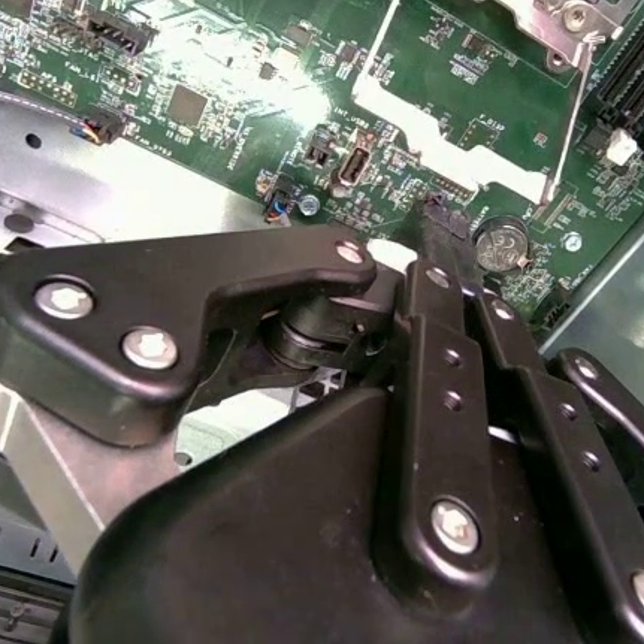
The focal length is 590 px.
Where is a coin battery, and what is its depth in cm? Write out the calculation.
Location: (505, 242)
Endpoints: (495, 216), (506, 271)
Size in pixels = √((506 − 495)² + (271 − 216)²) = 56 px
True size ≈ 2.2 cm
Distance = focal length × true size ÷ size in pixels = 590 × 2.2 ÷ 56 = 23.2 cm
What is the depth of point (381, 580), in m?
0.06
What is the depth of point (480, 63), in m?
0.19
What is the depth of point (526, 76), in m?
0.19
